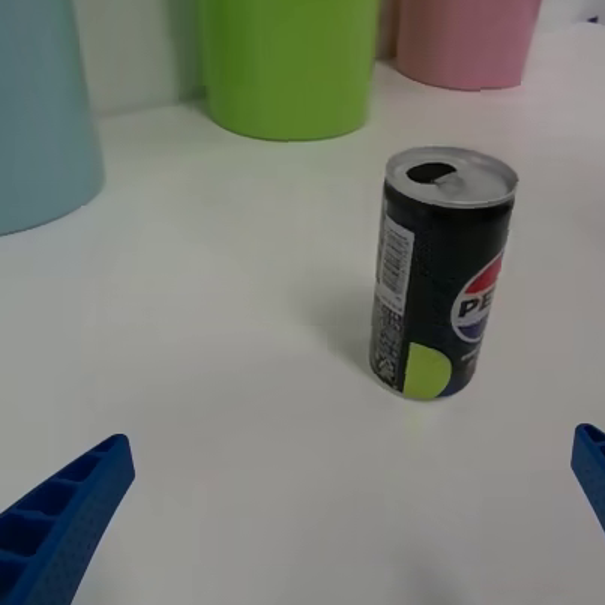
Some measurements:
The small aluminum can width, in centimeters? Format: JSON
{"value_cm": 5.0}

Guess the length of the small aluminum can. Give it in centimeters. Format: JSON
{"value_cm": 11.3}

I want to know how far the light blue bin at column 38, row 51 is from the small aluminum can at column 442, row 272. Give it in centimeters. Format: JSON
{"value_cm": 26.9}

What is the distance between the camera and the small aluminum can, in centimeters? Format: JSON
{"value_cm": 22.9}

